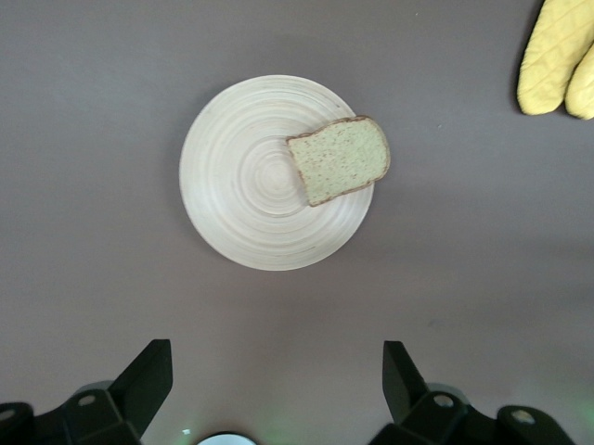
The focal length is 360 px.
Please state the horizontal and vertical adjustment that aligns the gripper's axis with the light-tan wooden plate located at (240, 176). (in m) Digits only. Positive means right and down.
-0.085, -0.106
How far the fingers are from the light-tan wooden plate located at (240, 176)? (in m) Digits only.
0.446
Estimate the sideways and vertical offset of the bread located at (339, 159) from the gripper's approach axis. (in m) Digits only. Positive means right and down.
0.071, -0.131
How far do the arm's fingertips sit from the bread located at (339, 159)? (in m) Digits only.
0.436
